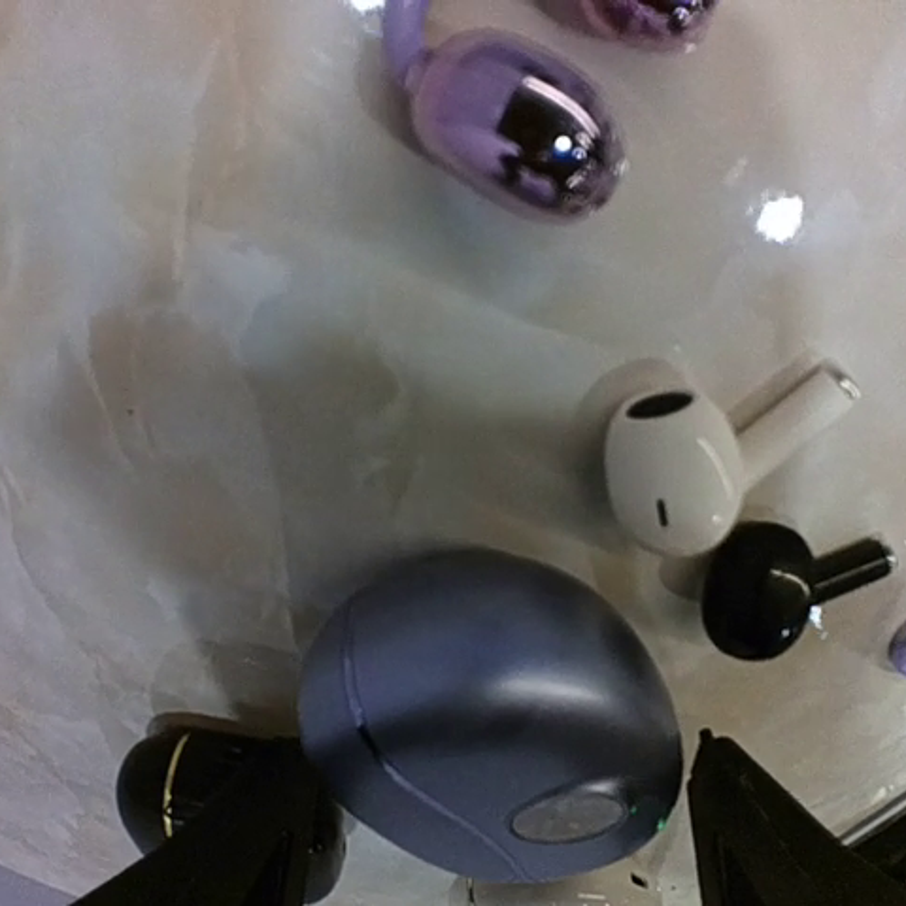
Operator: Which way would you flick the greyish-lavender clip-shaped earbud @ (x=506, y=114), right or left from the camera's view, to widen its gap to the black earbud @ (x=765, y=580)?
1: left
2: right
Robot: 1
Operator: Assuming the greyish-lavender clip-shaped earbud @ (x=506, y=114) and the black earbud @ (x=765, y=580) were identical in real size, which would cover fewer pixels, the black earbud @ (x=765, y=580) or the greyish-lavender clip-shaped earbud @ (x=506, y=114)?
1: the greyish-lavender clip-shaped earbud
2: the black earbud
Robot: 2
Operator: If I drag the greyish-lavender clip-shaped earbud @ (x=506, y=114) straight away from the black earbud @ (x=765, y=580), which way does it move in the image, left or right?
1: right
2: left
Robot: 2
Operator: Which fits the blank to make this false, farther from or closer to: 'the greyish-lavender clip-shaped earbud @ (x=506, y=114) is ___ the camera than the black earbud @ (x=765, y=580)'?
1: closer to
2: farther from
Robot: 2
